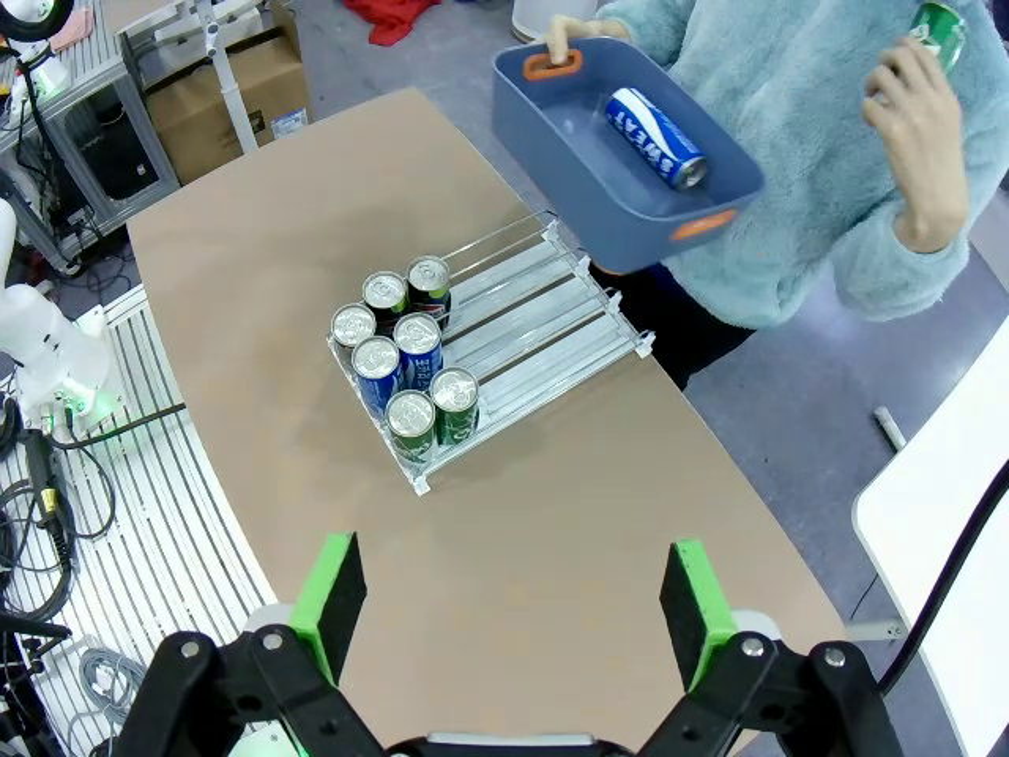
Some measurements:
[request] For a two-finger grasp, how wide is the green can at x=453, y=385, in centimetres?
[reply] roughly 4.1 centimetres
